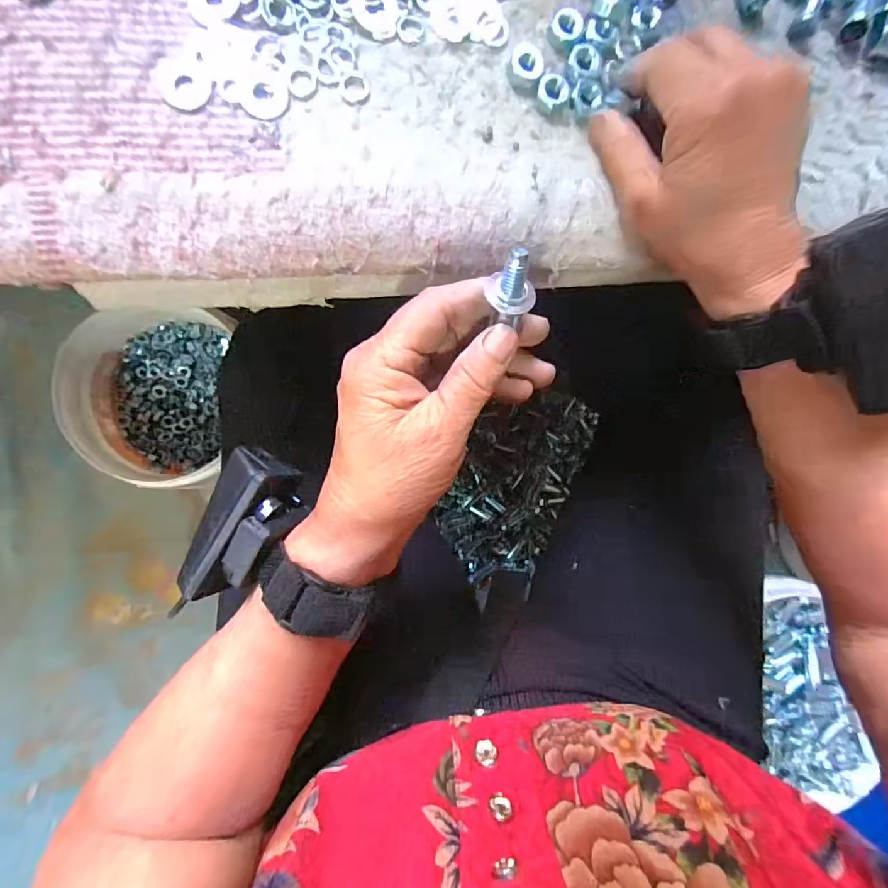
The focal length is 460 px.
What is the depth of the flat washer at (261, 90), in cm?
21.0
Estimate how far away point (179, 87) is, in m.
0.205
